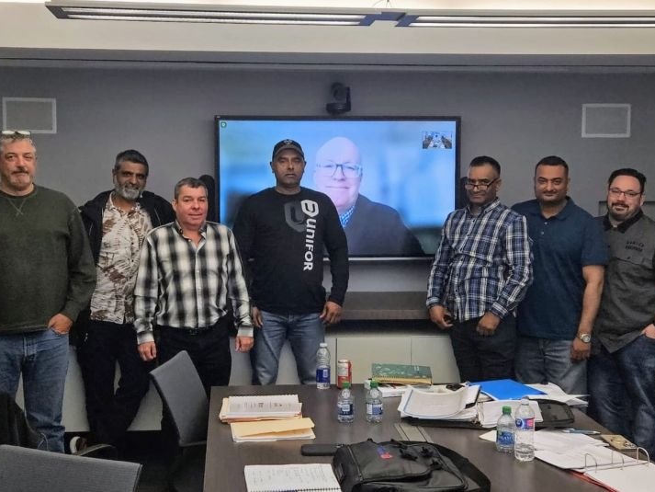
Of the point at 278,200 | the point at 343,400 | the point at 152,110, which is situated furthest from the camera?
the point at 152,110

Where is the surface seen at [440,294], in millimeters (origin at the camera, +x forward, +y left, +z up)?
(4034, -624, -269)

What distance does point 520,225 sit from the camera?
3.72 metres

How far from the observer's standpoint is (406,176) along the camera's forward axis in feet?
15.8

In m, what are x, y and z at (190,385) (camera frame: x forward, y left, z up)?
(3.06, 0.58, -0.59)

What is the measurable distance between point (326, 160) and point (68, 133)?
1.69 metres

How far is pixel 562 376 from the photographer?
3813 millimetres

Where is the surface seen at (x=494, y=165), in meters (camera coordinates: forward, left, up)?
(3.79, -0.87, 0.41)

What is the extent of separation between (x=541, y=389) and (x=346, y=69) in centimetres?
255

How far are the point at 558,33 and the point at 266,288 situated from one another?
2.24m

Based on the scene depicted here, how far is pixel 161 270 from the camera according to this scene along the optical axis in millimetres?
3545

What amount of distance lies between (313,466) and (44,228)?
6.04 feet

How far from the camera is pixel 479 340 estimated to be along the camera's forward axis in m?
3.80

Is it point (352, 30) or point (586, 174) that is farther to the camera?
point (586, 174)

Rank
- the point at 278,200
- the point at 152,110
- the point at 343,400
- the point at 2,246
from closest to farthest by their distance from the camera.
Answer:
1. the point at 343,400
2. the point at 2,246
3. the point at 278,200
4. the point at 152,110

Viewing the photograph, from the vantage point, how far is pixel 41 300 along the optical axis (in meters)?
3.28

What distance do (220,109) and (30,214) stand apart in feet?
5.88

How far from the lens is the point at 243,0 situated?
4.03 metres

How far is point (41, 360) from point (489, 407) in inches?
80.8

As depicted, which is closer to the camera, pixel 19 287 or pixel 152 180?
pixel 19 287

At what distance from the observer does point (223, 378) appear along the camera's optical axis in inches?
146

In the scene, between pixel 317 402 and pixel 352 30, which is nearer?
pixel 317 402

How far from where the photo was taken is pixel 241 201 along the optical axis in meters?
4.73
